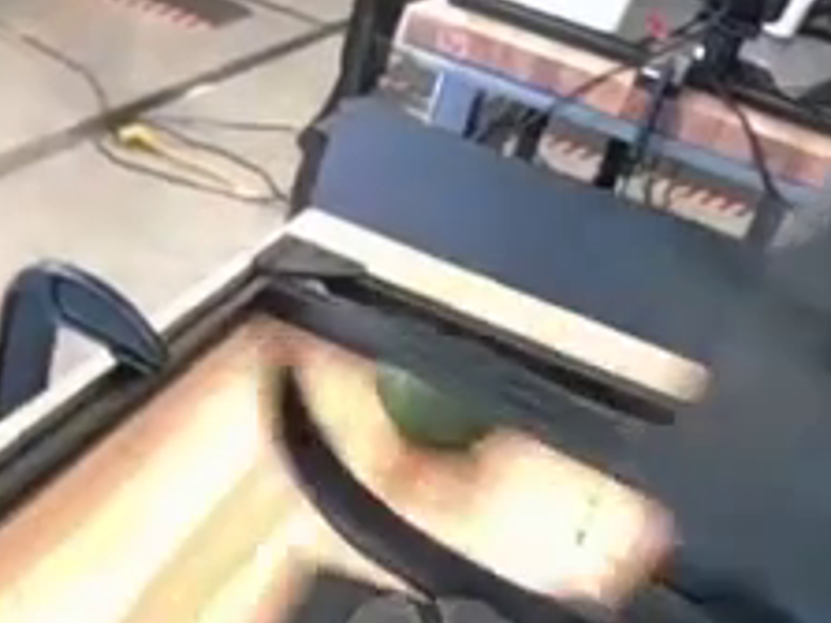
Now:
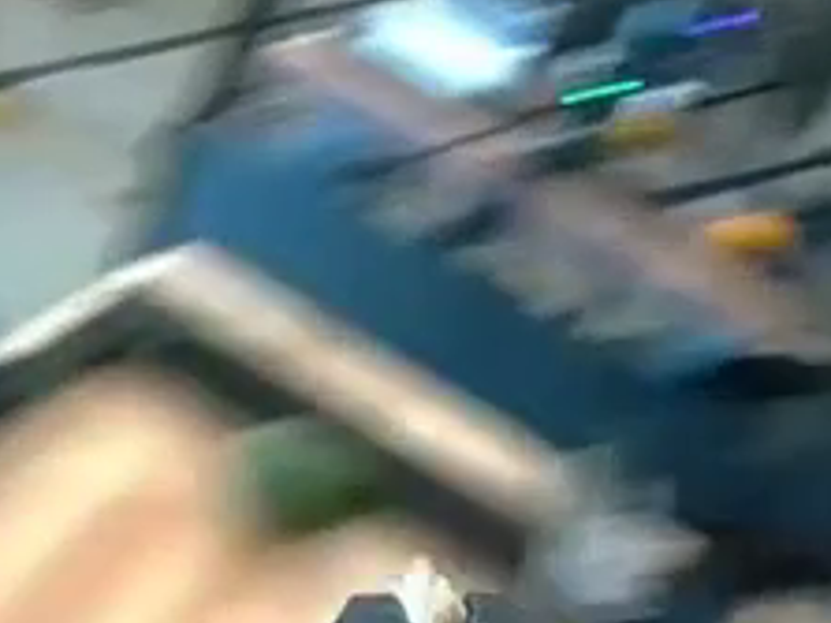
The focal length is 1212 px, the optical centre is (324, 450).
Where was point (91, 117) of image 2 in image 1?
[236, 125]
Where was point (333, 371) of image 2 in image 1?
[474, 300]
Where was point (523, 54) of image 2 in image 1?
out of view
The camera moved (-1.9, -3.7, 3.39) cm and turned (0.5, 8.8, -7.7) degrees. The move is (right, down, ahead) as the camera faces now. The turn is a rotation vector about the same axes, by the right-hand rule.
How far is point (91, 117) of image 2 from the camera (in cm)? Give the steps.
Same point in image 1: (236, 125)
Lens distortion: small
Without the rotation = (236, 125) rotated by (-0.5, -8.8, 7.7) degrees = (91, 108)
Disparity in y = 108 - 117 = -9 px, too small to triangulate
Estimated depth: about 359.4 cm
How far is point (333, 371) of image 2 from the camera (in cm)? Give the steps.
Same point in image 1: (474, 300)
Lens distortion: small
Without the rotation = (474, 300) rotated by (-0.5, -8.8, 7.7) degrees = (305, 321)
Disparity in y = 321 - 371 = -50 px
Pixels from centre = 321 - 450 = -129 px
Depth = (focal length * move down - pixels from centre * move ahead) / disparity = (1212 * (-3.7) - (-129) * 3.39) / (-50) = (-4484.4 - (-437.31)) / (-50) = -4047.09 / (-50) = 80.9 cm
